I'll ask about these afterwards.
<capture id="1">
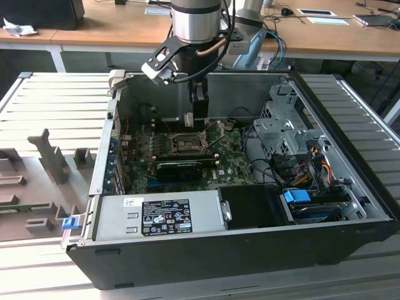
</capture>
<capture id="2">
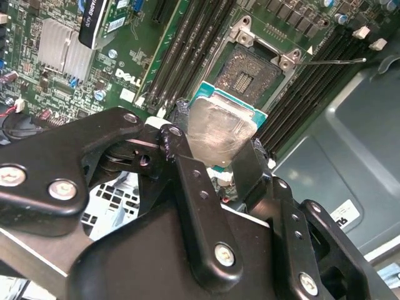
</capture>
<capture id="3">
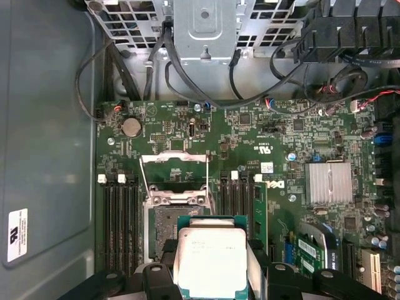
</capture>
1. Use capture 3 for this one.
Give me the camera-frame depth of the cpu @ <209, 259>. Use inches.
approx. 6 in
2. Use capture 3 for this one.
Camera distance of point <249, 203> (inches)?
approx. 10 in
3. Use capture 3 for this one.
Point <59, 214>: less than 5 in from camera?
no
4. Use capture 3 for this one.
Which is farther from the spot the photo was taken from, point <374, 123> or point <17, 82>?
point <374, 123>
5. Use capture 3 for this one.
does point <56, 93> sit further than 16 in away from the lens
no
